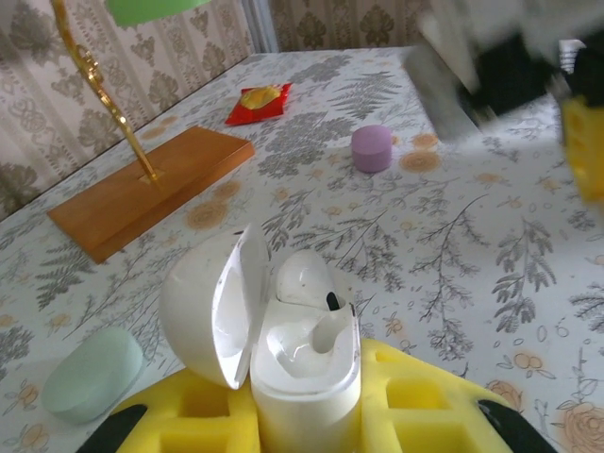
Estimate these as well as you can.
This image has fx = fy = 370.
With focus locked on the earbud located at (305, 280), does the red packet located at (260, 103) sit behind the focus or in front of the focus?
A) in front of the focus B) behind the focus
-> B
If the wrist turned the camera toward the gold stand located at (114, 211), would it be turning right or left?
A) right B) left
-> B
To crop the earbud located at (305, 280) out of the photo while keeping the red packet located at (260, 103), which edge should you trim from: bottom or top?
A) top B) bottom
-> B
